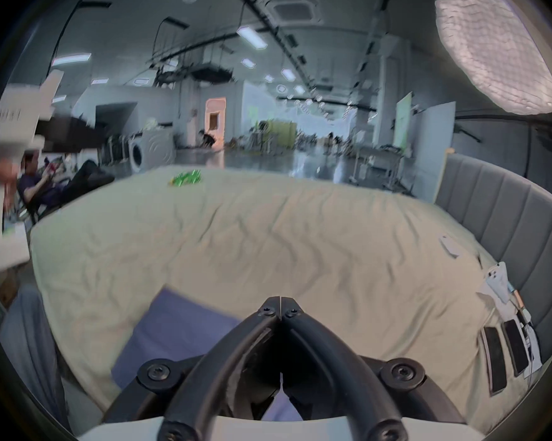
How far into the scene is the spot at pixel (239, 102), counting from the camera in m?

5.90

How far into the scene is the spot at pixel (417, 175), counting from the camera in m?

2.57

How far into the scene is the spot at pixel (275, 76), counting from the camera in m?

5.74

